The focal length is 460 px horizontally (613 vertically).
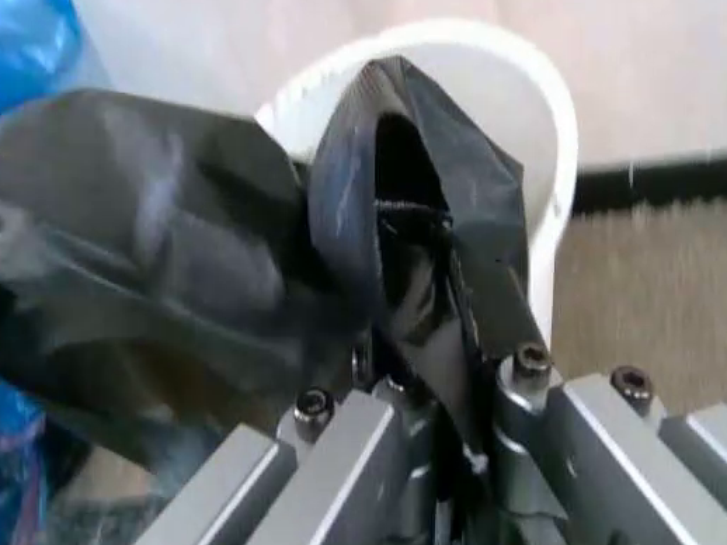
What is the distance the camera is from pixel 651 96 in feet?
1.457

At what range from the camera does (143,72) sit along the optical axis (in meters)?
0.609

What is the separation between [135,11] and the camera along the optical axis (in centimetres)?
55.8

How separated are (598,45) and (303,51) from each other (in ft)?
1.036

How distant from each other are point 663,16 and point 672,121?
89mm

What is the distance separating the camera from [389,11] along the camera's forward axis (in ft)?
1.552

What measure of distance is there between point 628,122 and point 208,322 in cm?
48.0

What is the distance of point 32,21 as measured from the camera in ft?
1.822

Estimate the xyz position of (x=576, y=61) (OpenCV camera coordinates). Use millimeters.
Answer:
(215, -160, 448)

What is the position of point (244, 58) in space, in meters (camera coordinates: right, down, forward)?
(-0.145, -0.196, 0.554)

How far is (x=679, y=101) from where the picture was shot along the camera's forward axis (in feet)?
1.439

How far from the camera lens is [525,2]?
432 mm

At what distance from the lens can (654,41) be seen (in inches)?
16.35

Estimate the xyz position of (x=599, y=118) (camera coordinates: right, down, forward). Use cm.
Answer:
(25.2, -12.3, 47.2)

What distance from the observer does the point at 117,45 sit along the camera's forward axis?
23.41 inches

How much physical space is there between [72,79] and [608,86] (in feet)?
2.091

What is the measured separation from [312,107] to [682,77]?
36.5 cm
